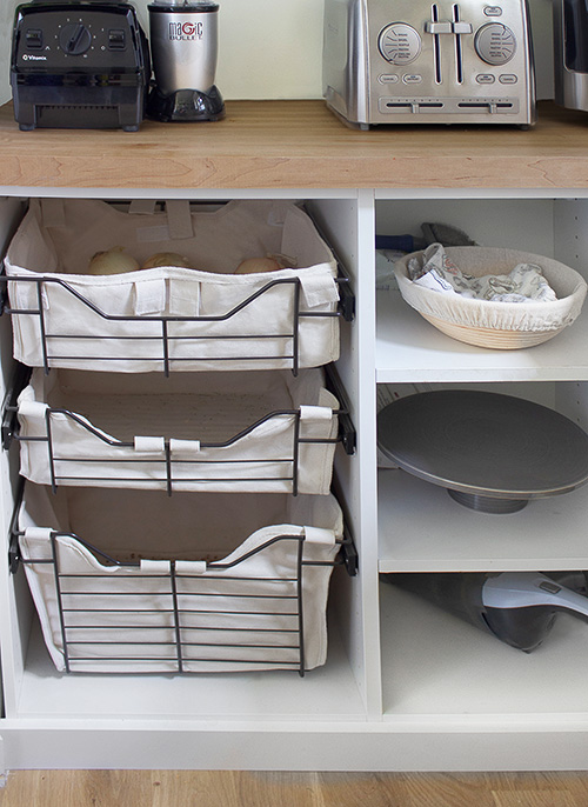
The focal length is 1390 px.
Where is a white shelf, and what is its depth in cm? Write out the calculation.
Position in the image: (191, 694)
Opposite edges: (21, 691), (360, 698)
Apparent size = sqrt((360 - 21)^2 + (698 - 691)^2) = 339 px
Physical size: about 47.0 cm
Distance = focal length * physical size / apparent size = 1390 * 47.0 / 339 = 192.7 cm
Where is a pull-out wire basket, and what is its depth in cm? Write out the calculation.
Position in the image: (182, 601)
Opposite edges: (37, 604), (354, 573)
Apparent size = sqrt((354 - 37)^2 + (604 - 573)^2) = 319 px
Physical size: about 44.0 cm
Distance = focal length * physical size / apparent size = 1390 * 44.0 / 319 = 191.7 cm
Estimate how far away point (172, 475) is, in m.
1.840
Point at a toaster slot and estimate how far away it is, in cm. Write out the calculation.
Position in the image: (436, 45)
Opposite edges: (434, 2), (439, 82)
Apparent size = sqrt((439 - 434)^2 + (82 - 2)^2) = 80 px
Physical size: about 10.7 cm
Distance = focal length * physical size / apparent size = 1390 * 10.7 / 80 = 185.9 cm
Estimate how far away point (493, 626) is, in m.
2.010
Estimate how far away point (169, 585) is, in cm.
191.1
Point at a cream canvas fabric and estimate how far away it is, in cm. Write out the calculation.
Position in the image: (171, 291)
Opposite edges: (8, 284), (338, 293)
Apparent size = sqrt((338 - 8)^2 + (293 - 284)^2) = 330 px
Physical size: about 42.1 cm
Distance = focal length * physical size / apparent size = 1390 * 42.1 / 330 = 177.3 cm
